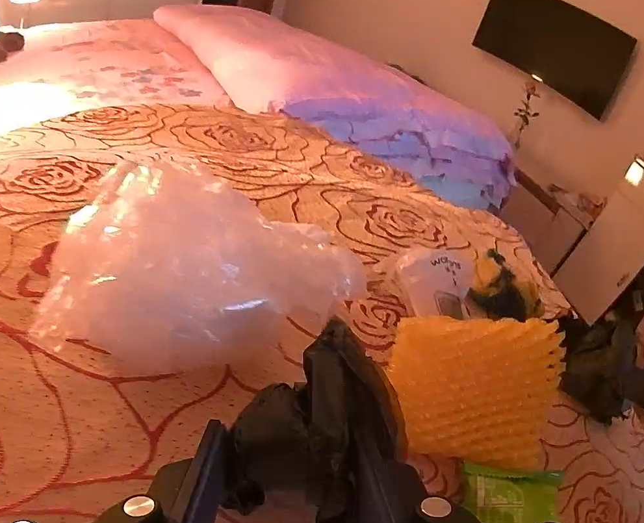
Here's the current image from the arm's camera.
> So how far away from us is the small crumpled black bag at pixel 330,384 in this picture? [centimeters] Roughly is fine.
Somewhere near 11cm.
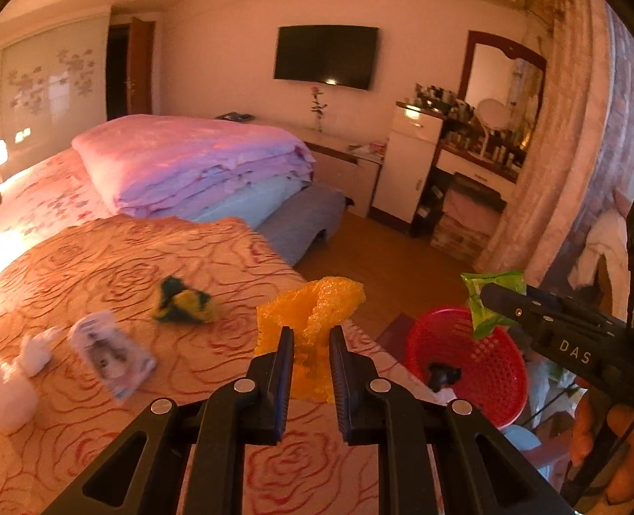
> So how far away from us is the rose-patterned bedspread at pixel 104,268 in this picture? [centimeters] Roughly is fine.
Somewhere near 26cm.
